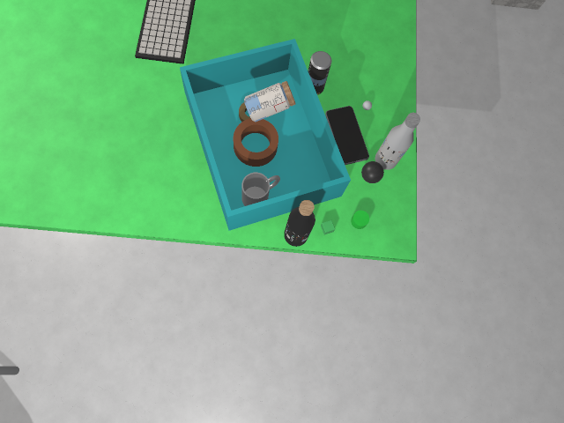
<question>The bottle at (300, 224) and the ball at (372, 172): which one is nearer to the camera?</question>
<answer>The bottle.</answer>
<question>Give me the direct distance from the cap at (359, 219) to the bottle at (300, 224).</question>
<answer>Approx. 0.22 m.</answer>
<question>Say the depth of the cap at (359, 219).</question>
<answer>Approx. 1.28 m.</answer>
